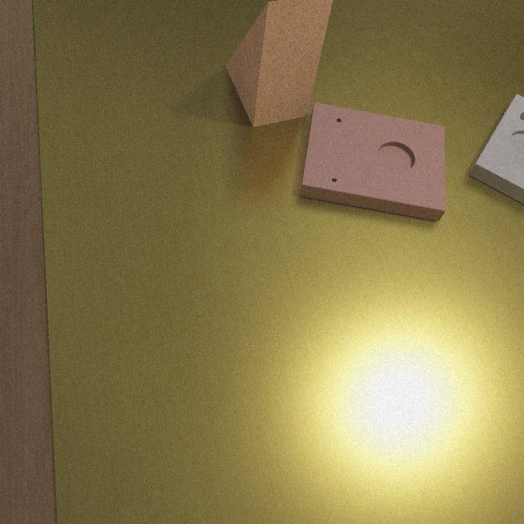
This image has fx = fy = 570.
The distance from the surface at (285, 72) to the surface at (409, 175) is 0.15 metres.
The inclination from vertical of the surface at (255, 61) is 0°.
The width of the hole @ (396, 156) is 0.04 metres.
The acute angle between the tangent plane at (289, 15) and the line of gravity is 0°.
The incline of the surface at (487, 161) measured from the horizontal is 0°.
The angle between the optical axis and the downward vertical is 30°.
